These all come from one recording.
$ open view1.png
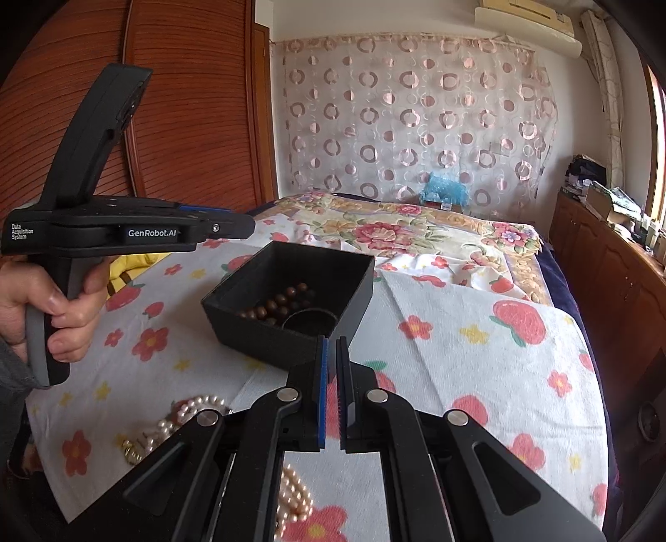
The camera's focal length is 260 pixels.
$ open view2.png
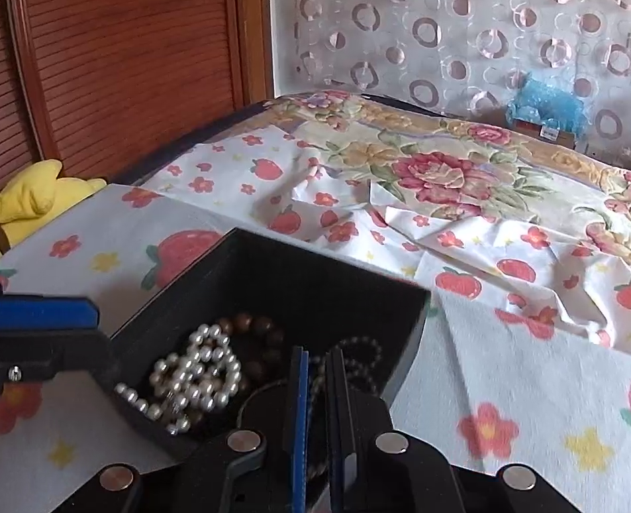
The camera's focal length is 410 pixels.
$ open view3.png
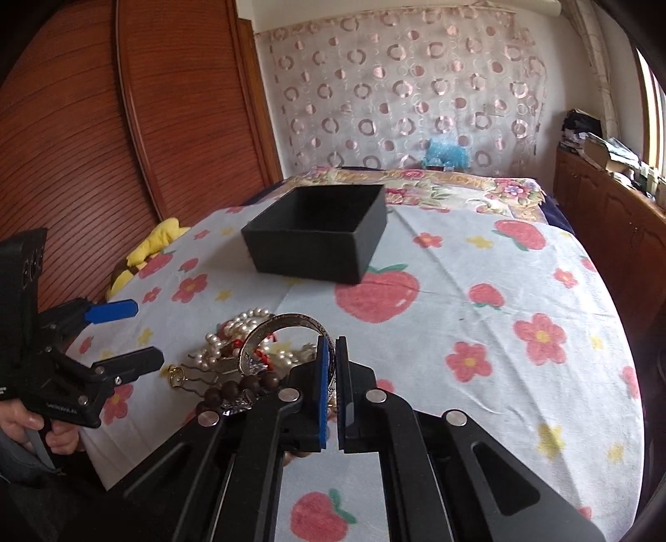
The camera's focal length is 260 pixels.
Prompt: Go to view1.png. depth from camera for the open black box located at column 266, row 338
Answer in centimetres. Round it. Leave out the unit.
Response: 20

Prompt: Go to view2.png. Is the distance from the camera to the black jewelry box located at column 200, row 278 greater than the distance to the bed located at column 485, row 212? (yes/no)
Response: no

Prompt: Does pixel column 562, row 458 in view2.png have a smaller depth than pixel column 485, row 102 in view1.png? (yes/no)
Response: yes

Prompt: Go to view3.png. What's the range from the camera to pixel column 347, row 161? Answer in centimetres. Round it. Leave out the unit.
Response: 209

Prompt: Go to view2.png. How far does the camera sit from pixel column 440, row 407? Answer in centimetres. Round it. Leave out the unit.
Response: 21

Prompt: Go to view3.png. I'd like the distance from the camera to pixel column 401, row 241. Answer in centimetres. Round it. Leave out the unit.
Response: 30

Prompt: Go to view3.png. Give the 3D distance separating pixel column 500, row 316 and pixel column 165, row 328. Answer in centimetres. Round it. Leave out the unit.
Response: 34

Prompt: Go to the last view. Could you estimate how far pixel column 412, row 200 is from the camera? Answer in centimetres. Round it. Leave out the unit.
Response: 106

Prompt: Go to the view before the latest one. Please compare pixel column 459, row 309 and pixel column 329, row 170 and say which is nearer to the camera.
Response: pixel column 459, row 309

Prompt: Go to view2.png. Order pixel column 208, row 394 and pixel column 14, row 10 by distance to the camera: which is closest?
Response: pixel column 208, row 394

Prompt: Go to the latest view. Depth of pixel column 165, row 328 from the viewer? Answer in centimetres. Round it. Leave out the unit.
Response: 24

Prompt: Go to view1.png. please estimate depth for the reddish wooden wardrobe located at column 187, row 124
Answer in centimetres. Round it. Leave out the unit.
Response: 79

